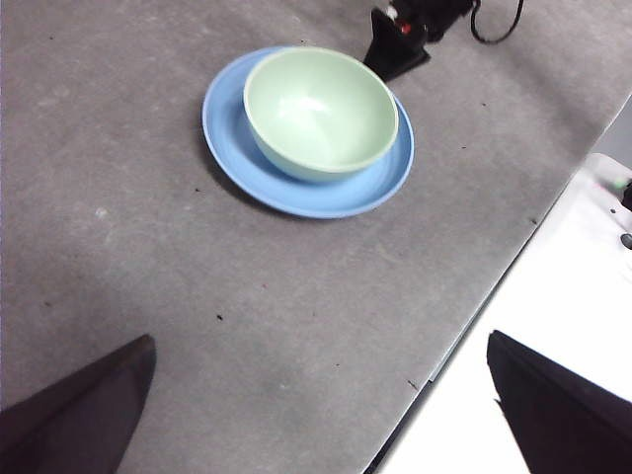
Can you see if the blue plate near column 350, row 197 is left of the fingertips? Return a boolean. false
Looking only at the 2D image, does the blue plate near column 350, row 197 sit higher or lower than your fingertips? The blue plate near column 350, row 197 is higher in the 2D image.
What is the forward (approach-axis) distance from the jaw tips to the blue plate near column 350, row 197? 301 mm.
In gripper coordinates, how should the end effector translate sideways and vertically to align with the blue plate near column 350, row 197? Move 24 mm right and 40 mm down.
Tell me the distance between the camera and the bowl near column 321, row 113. It's roughly 467 mm from the lens.
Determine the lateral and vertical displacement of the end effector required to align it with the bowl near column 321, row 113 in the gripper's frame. Move 3 mm left and 29 mm up.
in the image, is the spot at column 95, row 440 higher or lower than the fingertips In the image, the spot at column 95, row 440 appears lower than the fingertips.
